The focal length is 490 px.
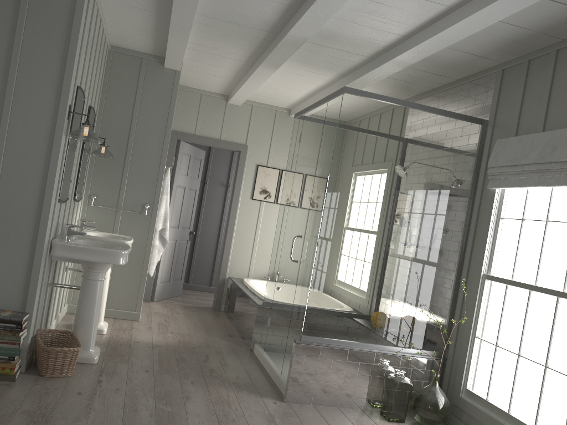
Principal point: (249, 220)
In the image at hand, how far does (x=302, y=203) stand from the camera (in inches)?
162

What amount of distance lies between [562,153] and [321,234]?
1597mm

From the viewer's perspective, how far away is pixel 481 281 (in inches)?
141

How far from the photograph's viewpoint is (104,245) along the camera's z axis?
399 cm

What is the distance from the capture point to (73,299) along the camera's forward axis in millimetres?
5055

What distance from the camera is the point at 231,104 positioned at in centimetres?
633

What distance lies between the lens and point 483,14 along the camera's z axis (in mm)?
2827

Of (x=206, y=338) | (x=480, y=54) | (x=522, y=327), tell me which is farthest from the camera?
(x=206, y=338)

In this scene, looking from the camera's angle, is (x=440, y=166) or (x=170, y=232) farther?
(x=170, y=232)

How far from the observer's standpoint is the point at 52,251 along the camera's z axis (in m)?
3.49

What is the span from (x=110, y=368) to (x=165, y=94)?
285 cm

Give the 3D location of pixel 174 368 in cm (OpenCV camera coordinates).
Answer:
(-60, 119, 392)

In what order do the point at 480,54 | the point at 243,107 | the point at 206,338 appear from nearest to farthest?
the point at 480,54 → the point at 206,338 → the point at 243,107

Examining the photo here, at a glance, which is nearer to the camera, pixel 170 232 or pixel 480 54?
pixel 480 54

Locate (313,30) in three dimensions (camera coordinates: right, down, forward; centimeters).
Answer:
(46, -135, 348)

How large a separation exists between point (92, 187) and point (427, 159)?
325cm

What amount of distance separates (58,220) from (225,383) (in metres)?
1.77

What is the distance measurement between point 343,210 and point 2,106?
2.46 metres

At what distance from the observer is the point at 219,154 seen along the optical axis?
25.1 feet

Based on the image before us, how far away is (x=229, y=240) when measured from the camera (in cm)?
638

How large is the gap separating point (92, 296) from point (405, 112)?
2.76m

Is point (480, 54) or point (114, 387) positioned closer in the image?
point (114, 387)

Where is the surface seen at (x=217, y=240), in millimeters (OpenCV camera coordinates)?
(-502, 328, 7692)
